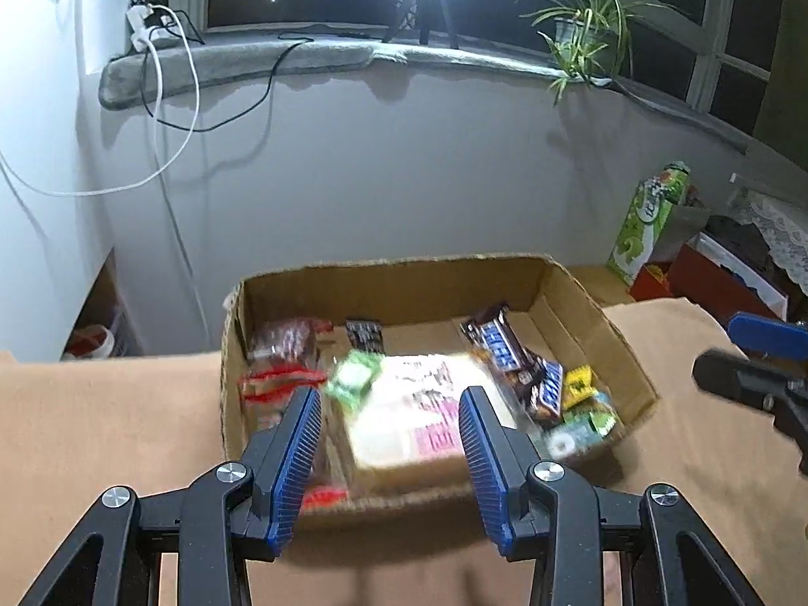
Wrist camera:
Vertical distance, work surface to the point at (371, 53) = 17 cm.
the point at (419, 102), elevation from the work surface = 9 cm.
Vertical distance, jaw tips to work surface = 12 cm.
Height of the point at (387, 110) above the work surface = 8 cm.
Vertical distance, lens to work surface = 23 cm.
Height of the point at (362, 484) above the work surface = 4 cm.
